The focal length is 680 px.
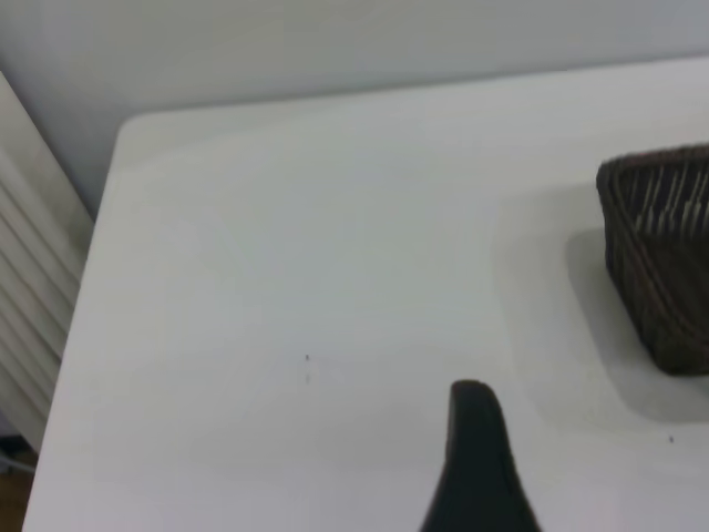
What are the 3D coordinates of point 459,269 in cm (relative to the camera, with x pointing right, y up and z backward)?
(9.0, 0.4, -62.5)

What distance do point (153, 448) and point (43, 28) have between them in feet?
1.57

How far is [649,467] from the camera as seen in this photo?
0.50 metres

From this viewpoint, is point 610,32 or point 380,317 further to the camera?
point 610,32

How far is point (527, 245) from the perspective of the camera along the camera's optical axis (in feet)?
2.09

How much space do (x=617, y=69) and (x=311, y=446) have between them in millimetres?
570

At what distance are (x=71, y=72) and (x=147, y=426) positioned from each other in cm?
44.8

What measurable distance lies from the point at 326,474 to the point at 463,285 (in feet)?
0.69

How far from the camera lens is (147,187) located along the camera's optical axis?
2.381ft

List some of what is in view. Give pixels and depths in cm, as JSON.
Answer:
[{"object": "white ribbed panel", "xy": [28, 288], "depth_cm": 88.1}, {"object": "basket", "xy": [666, 255], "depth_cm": 60.5}]

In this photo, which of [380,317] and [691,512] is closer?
[691,512]

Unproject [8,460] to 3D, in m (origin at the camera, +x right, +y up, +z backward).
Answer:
(-0.701, -0.370, -1.357)

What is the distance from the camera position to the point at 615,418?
0.52 m

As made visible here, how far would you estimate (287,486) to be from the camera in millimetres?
509

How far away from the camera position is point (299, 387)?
560 millimetres

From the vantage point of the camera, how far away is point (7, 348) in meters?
0.90

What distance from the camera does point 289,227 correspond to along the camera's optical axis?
67.4 centimetres
